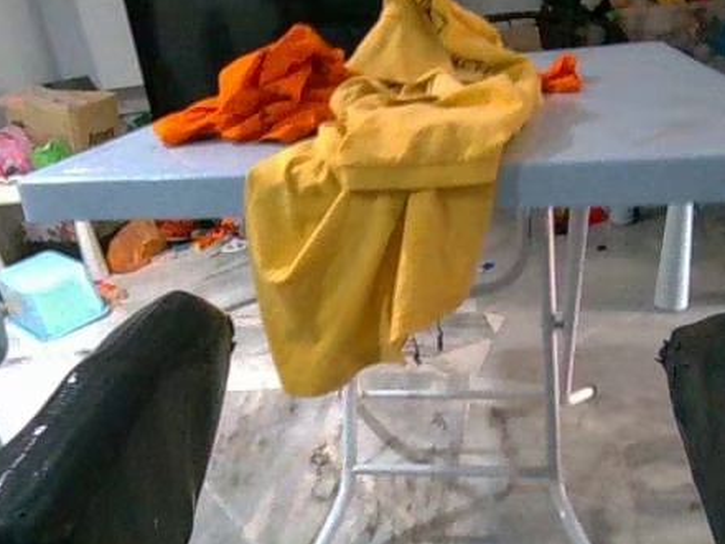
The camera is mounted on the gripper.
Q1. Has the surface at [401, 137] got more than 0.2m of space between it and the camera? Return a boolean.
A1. True

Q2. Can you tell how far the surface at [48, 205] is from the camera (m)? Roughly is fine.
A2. 0.64m

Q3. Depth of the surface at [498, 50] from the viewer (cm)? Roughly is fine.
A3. 70cm

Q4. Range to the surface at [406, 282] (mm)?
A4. 531mm

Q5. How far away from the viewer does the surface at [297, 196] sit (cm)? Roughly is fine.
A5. 57cm

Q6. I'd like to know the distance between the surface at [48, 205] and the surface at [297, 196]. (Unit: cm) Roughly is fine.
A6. 25cm

